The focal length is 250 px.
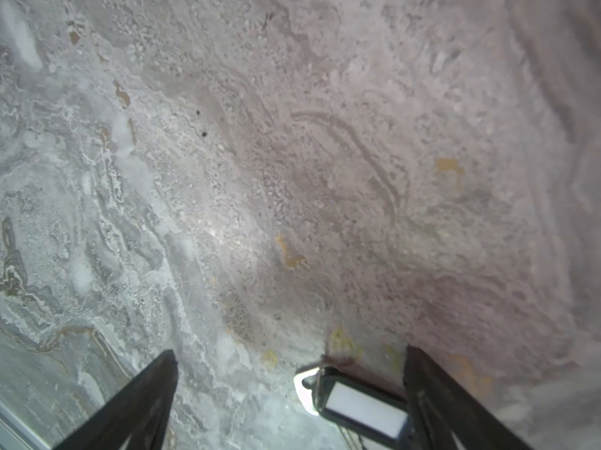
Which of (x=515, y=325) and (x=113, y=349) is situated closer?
(x=515, y=325)

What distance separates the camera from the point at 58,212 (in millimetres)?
128

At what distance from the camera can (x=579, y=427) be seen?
0.092 m

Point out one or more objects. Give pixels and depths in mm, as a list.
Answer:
- worktop [239,174]: 101 mm
- black key [364,414]: 109 mm

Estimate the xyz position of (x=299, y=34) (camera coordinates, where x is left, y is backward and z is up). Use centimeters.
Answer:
(0.1, -8.6, 6.2)

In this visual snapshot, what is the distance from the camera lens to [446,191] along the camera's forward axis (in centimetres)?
8.6

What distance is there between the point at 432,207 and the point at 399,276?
26 mm

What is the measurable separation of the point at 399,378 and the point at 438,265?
0.151 feet

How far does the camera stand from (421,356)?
0.085 m

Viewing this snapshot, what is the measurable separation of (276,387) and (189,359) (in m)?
0.046

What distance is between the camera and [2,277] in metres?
0.148

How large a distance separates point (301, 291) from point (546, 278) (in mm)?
81

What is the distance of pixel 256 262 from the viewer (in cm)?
10.7

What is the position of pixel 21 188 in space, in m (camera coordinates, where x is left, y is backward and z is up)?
(0.152, -0.131, 0.019)

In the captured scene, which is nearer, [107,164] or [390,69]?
[390,69]

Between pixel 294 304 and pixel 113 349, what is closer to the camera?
pixel 294 304

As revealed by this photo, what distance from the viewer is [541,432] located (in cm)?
9.5

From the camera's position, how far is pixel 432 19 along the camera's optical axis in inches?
3.06
